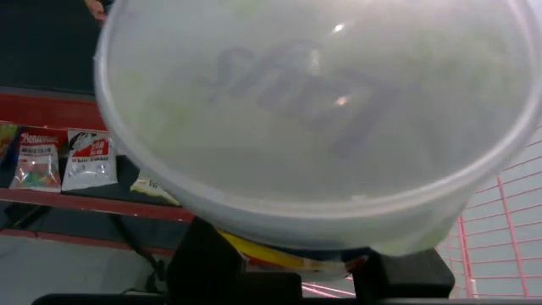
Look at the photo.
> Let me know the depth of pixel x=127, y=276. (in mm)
1062
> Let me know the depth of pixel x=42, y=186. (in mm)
692
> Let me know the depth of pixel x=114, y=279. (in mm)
1061
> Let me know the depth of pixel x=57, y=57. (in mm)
324
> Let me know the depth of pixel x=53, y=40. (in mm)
340
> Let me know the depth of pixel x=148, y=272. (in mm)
1067
